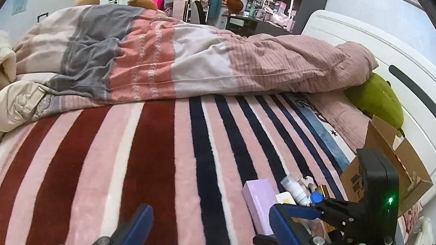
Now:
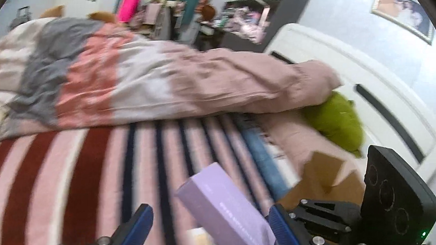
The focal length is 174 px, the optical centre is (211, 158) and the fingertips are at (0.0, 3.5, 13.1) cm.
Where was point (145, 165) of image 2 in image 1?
[216, 134]
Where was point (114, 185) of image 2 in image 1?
[186, 153]
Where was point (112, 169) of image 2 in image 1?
[181, 138]
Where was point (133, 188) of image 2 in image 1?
[213, 154]
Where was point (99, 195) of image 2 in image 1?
[170, 162]
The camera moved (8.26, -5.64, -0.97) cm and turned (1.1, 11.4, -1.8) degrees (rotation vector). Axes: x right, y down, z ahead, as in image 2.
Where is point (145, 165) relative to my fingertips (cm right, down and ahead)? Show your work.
Match in image 1: (216, 134)
Lens distortion: too large to triangulate
Depth ≈ 34.5 cm
Right of the camera ≈ -13.7 cm
Down from the camera ≈ 1.4 cm
Offset = (right, down, depth) − fingertips = (-13.7, 1.4, 34.5) − (0.0, 3.5, 13.1) = (-13.7, -2.1, 21.4) cm
If I closed now, would that point be between the fingertips? no
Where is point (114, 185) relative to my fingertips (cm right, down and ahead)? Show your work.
Match in image 1: (186, 153)
Lens distortion: too large to triangulate
Depth ≈ 28.3 cm
Right of the camera ≈ -17.9 cm
Down from the camera ≈ 5.0 cm
Offset = (right, down, depth) − fingertips = (-17.9, 5.0, 28.3) − (0.0, 3.5, 13.1) = (-17.9, 1.5, 15.2) cm
If I closed now, would that point be between the fingertips? no
